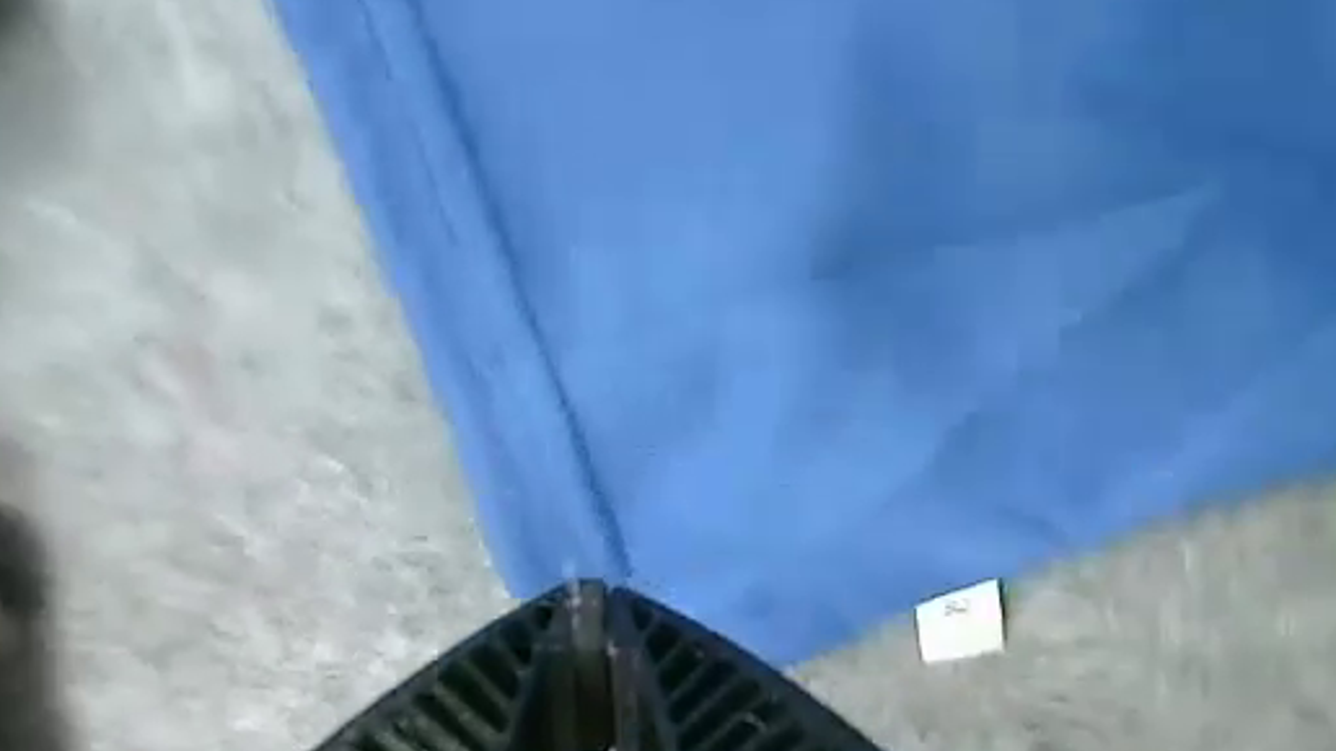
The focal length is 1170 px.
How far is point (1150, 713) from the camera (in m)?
0.19
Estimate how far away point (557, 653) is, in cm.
11.6
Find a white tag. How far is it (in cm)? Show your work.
Pixel: (964, 620)
Opposite edges: (915, 632), (1006, 614)
Span in the image = √((1006 − 915)² + (632 − 614)²) = 93 px
Physical span ≈ 1.5 cm
Depth = focal length × physical span / span in the image = 1170 × 1.5 / 93 = 18.9 cm
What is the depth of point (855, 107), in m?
0.18
